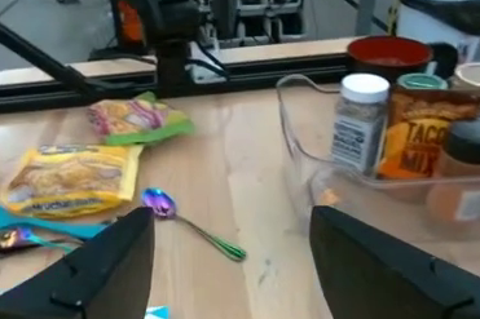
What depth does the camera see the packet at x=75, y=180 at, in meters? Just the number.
0.45
